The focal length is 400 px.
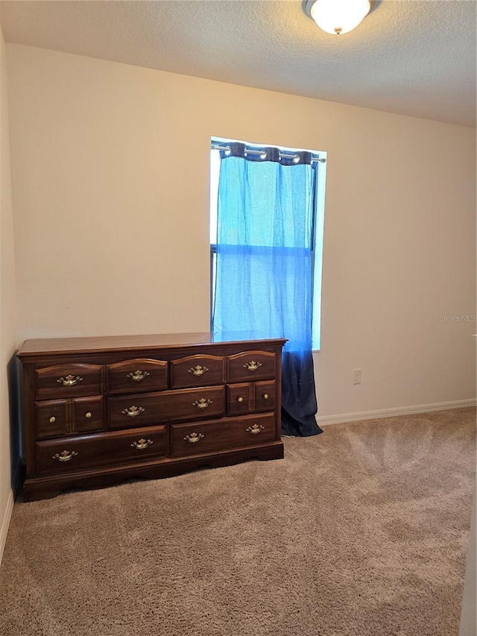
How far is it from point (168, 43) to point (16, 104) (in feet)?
3.01

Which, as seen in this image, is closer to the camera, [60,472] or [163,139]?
[60,472]

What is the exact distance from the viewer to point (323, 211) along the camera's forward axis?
3.00m

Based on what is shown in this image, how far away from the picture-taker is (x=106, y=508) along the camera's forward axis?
1.95 m

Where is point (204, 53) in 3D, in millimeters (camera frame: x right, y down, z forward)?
(-191, -1493, 2258)

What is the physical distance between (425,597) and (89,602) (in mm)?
1187

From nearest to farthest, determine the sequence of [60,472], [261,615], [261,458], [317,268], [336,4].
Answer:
[261,615] < [336,4] < [60,472] < [261,458] < [317,268]

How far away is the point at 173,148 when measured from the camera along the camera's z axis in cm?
258

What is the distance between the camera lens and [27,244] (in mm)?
2322

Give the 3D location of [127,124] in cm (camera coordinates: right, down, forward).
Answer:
(-68, -119, 247)

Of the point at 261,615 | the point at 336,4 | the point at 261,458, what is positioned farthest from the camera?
the point at 261,458

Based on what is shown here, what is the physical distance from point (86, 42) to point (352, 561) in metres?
2.85

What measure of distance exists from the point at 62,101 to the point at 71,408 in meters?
1.75

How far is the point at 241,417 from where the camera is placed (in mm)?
2430

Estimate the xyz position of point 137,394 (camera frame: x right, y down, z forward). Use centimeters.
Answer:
(-55, 42, 219)

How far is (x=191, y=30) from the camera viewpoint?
2033mm

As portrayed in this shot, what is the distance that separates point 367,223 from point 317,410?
1.51m

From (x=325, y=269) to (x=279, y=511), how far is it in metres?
1.77

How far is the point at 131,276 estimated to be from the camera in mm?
2549

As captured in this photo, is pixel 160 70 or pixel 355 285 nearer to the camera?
pixel 160 70

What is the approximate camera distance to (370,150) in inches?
121

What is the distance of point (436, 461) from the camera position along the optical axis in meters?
2.54
